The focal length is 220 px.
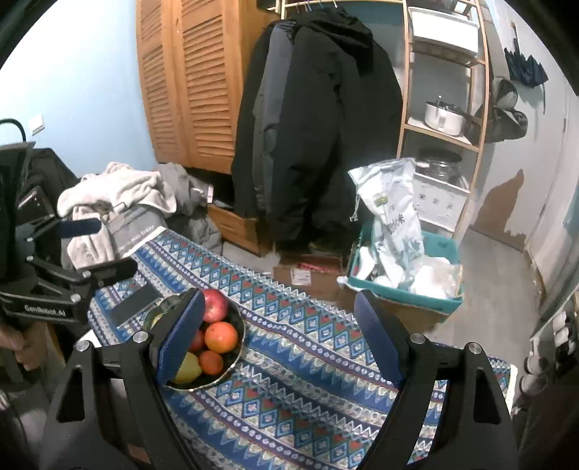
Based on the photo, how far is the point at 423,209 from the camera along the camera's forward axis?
25.65 inches

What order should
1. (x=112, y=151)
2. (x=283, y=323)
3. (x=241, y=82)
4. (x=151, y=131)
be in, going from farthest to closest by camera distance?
(x=151, y=131), (x=112, y=151), (x=241, y=82), (x=283, y=323)

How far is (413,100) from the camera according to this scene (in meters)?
0.693

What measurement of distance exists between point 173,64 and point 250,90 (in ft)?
1.611

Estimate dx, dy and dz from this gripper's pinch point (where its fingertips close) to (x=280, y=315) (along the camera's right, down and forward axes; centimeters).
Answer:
(-0.1, 13.9, 32.9)

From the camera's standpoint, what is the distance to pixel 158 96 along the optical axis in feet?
2.791

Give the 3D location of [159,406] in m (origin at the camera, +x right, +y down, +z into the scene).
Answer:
(-0.033, 0.048, 0.041)

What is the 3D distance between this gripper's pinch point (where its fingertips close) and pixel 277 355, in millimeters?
308

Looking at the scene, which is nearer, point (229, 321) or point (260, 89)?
point (229, 321)

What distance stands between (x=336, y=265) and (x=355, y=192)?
14.09 inches

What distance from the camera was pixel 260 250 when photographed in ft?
3.534

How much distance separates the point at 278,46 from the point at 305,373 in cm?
81.8

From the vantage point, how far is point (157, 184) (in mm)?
726

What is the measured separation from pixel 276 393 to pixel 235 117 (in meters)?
0.812

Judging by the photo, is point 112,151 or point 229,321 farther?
point 112,151

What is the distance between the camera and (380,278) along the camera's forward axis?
58.5 centimetres

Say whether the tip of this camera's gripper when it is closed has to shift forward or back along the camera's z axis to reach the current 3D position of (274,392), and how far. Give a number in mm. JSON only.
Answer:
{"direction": "forward", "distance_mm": 191}

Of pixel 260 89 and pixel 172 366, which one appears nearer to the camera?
pixel 172 366

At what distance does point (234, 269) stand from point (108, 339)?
38.5 cm

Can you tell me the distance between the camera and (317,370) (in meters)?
0.358

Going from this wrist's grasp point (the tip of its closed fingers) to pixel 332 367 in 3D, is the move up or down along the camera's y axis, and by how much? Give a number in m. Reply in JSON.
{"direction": "down", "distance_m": 0.217}

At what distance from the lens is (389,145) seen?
0.614 meters

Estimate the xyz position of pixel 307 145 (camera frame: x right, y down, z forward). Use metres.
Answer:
(0.072, -0.231, 0.546)

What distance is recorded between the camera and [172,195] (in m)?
0.813

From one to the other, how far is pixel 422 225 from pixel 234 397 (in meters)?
0.769

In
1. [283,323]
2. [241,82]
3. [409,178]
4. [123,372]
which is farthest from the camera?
[241,82]

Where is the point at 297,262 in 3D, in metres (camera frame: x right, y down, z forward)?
(0.074, 0.120, 0.939)
